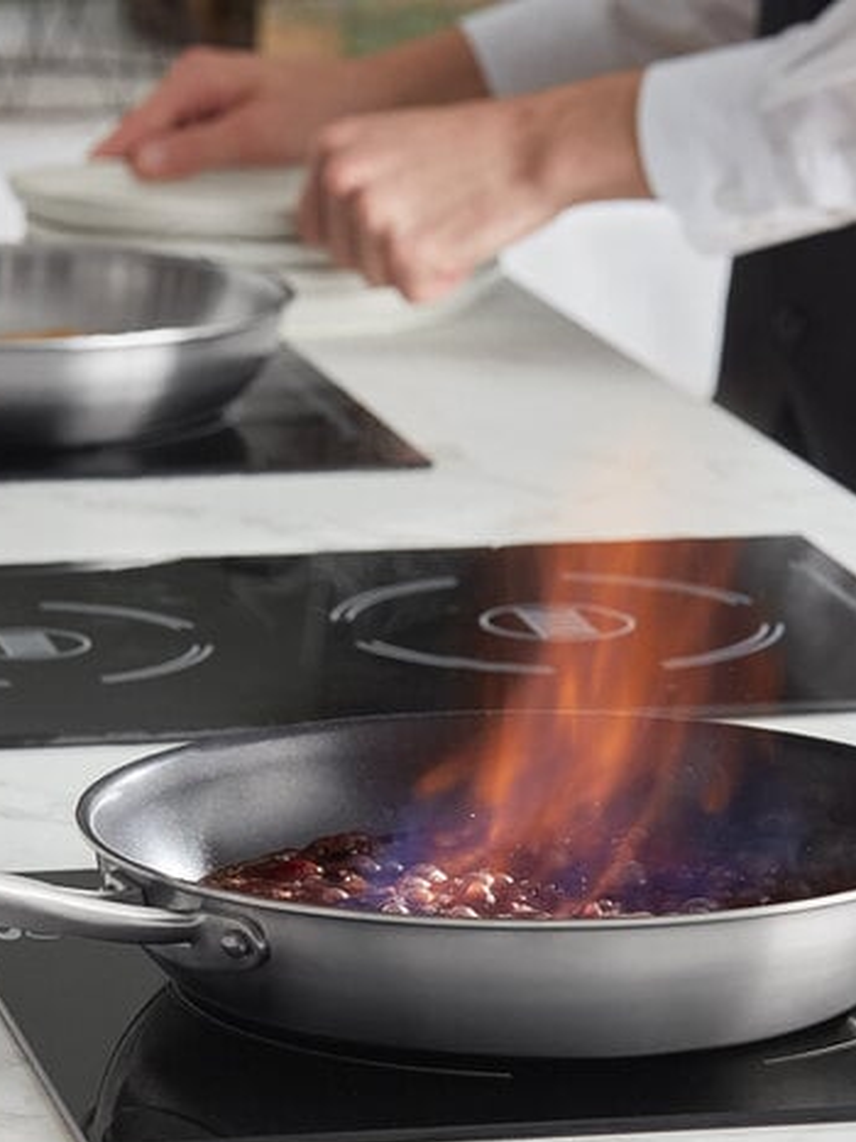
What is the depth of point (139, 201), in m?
3.276
